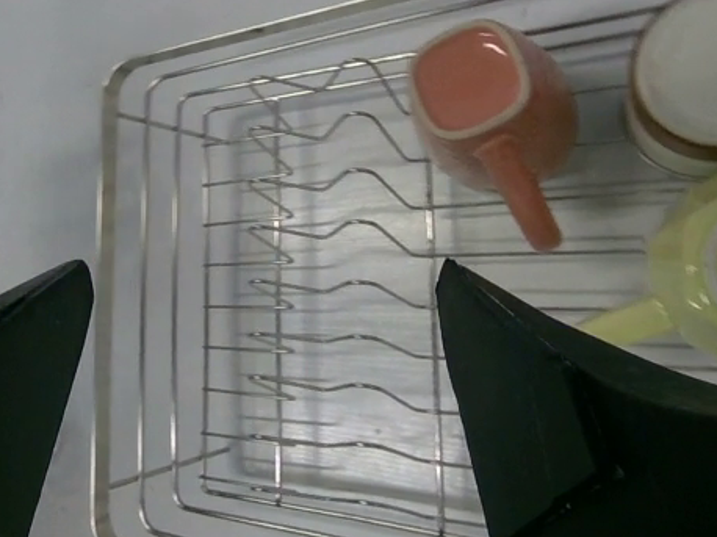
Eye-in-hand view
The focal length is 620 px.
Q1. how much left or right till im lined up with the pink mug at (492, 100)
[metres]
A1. Approximately 0.093 metres to the right.

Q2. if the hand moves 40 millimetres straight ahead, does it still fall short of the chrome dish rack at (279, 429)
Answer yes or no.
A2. yes

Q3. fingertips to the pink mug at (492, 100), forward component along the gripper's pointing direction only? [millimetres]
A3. Around 118 millimetres forward.

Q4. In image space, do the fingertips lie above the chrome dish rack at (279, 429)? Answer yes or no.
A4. Yes.

